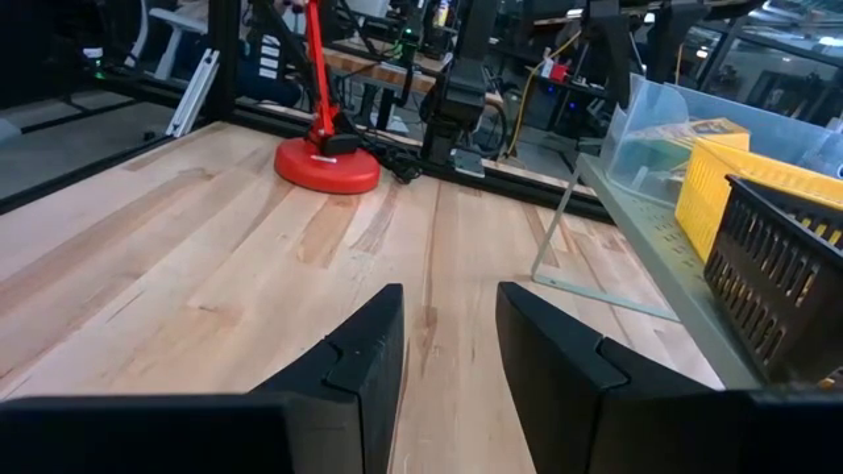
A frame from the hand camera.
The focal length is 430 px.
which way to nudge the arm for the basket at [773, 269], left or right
From the hand's current position, the basket at [773, 269] is to the right.

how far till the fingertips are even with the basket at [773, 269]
The along-axis distance from the fingertips to the basket at [773, 269] works out to 5 cm.

